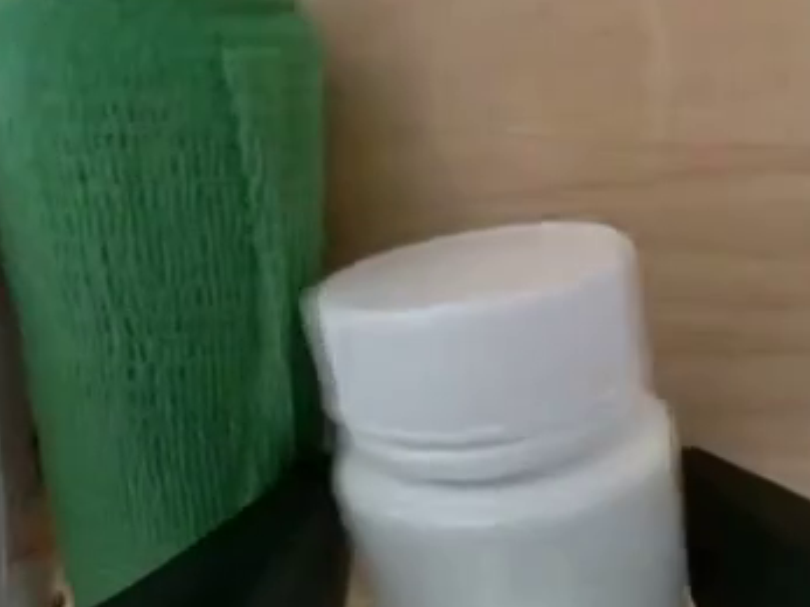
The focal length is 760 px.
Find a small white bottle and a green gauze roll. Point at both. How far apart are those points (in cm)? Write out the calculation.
Small white bottle: pixel (486, 451), depth ≈ 8.1 cm
Green gauze roll: pixel (150, 264), depth ≈ 8.6 cm
Gap in the image plane ≈ 4.3 cm
Depth gap = 8.6 - 8.1 = 0.5 cm
Straight-line distance = √(gap in the image plane² + depth gap²) = √(4.3² + 0.5²) = 4.3 cm
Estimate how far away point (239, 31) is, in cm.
8.4
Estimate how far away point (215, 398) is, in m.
0.092
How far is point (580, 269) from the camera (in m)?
0.081
